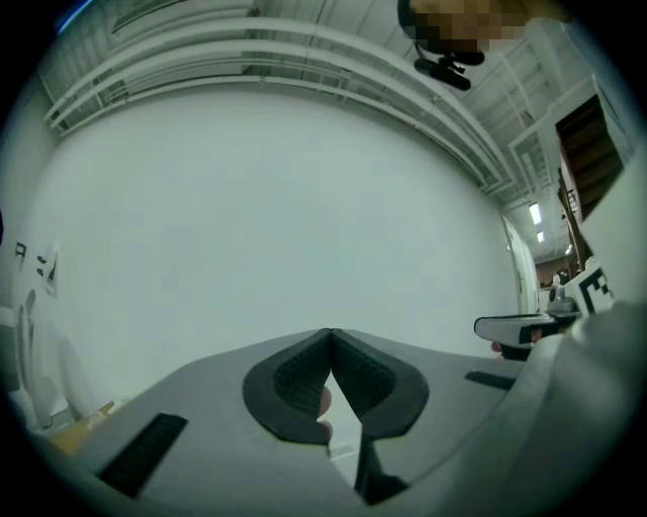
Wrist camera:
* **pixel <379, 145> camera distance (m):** 0.837
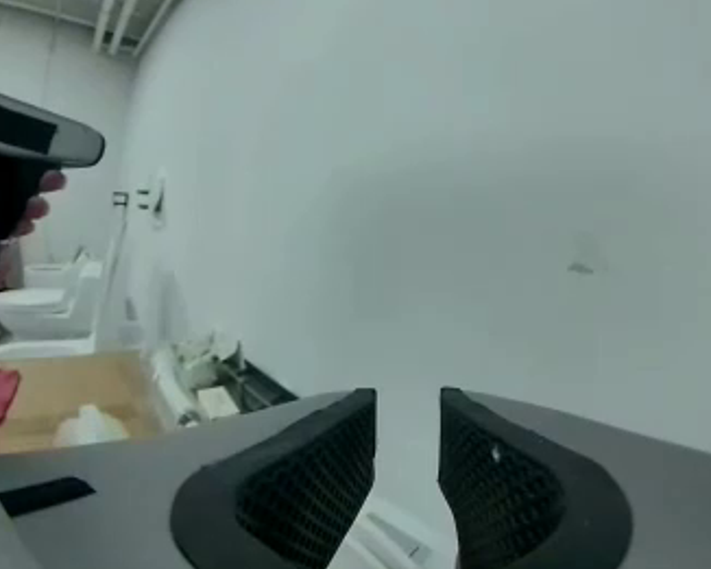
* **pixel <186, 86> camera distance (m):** 1.256
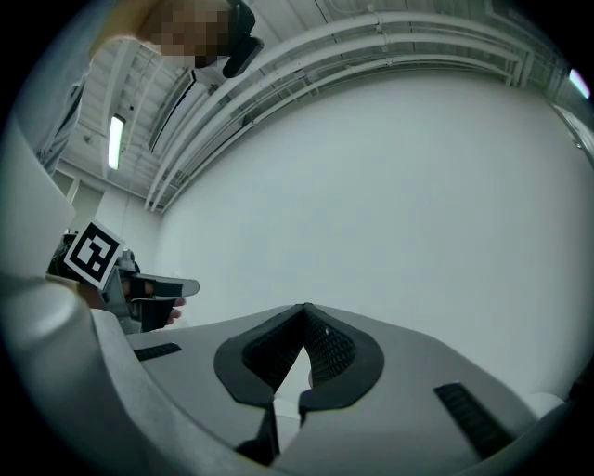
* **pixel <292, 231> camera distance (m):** 0.620
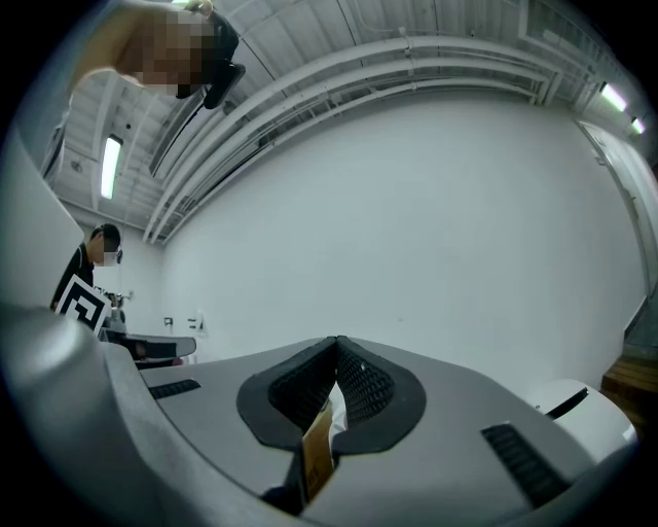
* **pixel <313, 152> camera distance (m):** 1.029
